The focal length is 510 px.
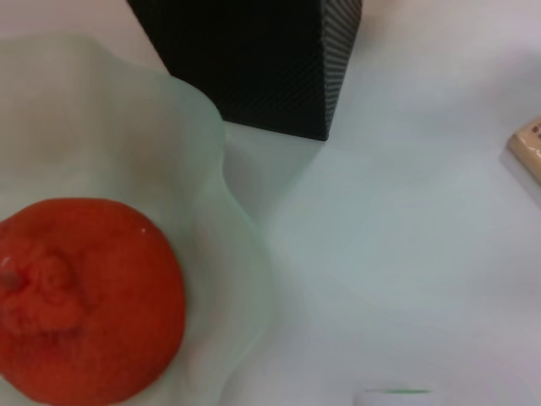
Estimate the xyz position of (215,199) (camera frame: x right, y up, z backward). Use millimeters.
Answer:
(-19, 3, -195)

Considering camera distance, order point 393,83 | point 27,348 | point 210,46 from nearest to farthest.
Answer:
point 27,348, point 210,46, point 393,83

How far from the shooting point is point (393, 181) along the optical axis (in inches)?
9.37

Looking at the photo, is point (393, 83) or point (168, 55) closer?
point (168, 55)

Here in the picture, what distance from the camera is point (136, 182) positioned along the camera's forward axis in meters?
0.252

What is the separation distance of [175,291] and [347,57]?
141 mm

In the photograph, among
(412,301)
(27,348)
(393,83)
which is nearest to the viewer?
(27,348)

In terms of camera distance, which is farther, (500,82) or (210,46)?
(500,82)

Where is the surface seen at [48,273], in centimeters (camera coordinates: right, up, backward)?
(-6.3, -2.0, -15.0)

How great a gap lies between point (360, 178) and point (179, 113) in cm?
8.9

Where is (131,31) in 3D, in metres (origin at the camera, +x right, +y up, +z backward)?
(-0.073, 0.095, -0.282)

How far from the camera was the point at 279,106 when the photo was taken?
9.12 inches

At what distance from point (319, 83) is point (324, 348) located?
0.366 feet

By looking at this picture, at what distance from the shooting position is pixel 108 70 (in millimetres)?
219

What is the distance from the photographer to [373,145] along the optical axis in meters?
0.244

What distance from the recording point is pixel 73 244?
0.543 ft

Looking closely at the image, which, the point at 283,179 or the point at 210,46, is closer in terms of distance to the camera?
the point at 210,46

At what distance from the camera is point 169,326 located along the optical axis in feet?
0.596

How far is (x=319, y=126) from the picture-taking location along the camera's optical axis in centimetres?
23.9

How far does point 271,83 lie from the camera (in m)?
0.212

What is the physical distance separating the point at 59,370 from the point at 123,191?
0.110m

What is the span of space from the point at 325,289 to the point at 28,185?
15.7 centimetres

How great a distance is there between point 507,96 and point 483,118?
0.016 meters
